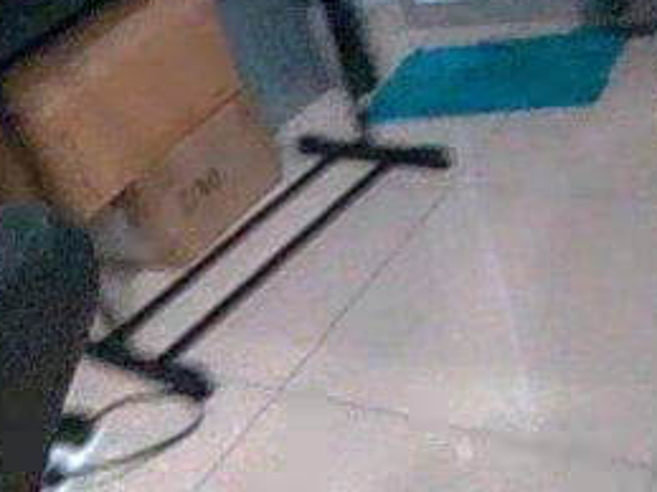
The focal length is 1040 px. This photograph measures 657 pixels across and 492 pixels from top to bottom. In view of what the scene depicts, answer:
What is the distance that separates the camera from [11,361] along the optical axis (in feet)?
0.264

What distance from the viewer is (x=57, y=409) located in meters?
0.093

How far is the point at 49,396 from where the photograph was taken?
0.294ft

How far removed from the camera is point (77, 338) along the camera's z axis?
0.095 m
